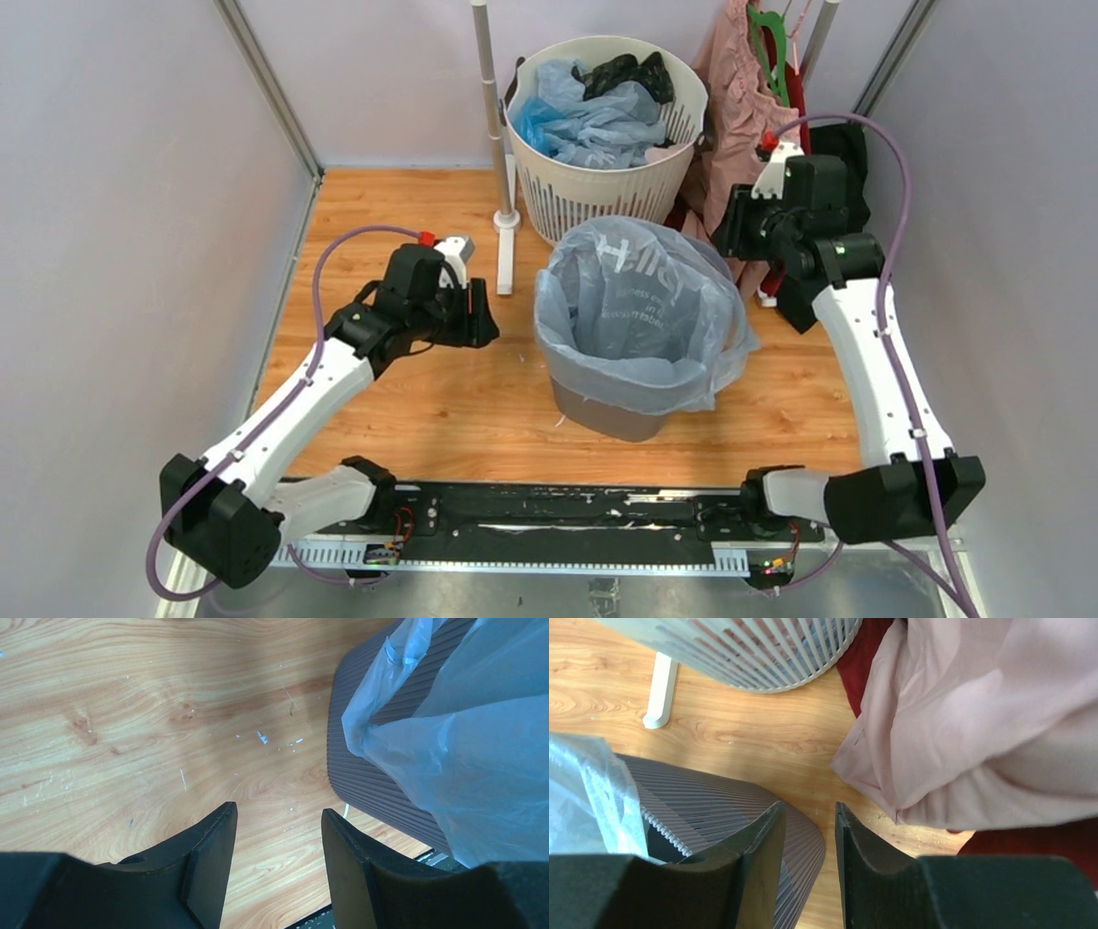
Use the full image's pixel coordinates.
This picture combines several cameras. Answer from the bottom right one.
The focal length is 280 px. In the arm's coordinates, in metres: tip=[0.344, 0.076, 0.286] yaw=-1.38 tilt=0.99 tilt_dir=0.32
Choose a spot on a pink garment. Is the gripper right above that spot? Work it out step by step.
Pink garment: at (963, 715)
Going straight down, the gripper lands at: (851, 805)
Gap right in the picture: about 0.067 m
Gap up in the picture: about 0.034 m
Picture right, in the arm's axes = (cos(yaw), sin(yaw)) = (cos(-1.38), sin(-1.38)) = (0.190, -0.982)
Picture up, in the arm's axes = (-sin(yaw), cos(yaw)) = (0.982, 0.190)
Move = gap right * picture right + gap up * picture up = 0.067 * (0.190, -0.982) + 0.034 * (0.982, 0.190) = (0.046, -0.059) m
New position = tip + move = (0.344, 0.076) + (0.046, -0.059) = (0.390, 0.017) m
Distance to move = sqrt(0.046^2 + (-0.059)^2) = 0.075 m
Lined up (within 0.02 m)? 0.075 >= 0.02, so no
